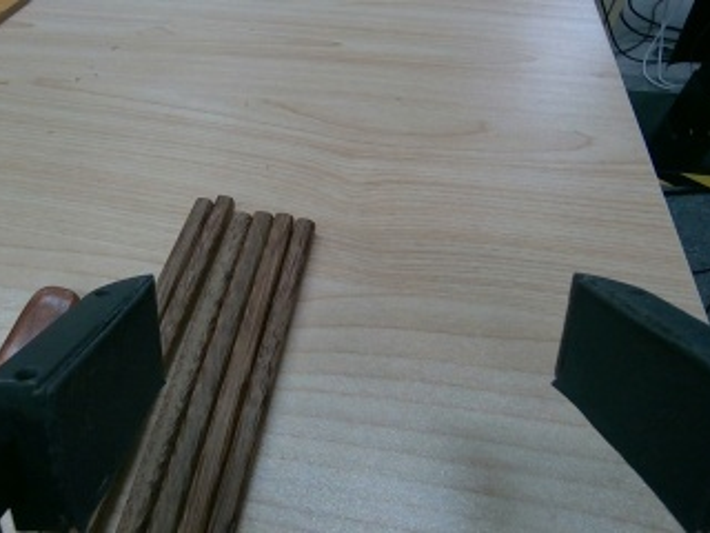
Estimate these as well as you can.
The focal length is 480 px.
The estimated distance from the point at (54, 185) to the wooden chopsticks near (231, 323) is 10 cm.
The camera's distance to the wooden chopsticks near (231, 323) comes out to 14 cm.
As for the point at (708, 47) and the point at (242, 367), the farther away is the point at (708, 47).
